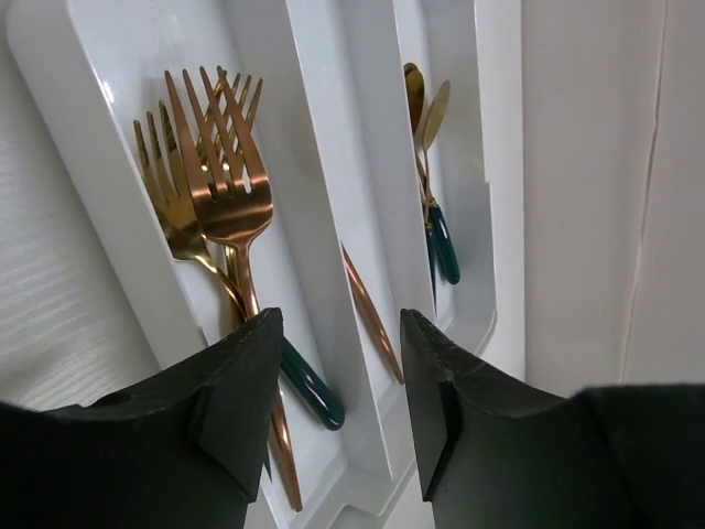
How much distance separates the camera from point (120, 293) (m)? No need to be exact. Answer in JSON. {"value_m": 0.15}
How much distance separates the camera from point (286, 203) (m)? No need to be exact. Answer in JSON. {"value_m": 0.20}
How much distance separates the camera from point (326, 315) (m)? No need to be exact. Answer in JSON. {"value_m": 0.22}
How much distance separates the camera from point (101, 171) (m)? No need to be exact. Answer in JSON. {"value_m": 0.12}
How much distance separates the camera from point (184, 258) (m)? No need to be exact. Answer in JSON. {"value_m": 0.16}
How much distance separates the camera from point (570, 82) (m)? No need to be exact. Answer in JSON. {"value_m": 0.50}
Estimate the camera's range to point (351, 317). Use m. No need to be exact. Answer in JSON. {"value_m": 0.21}
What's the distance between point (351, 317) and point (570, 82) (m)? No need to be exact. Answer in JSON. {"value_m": 0.46}
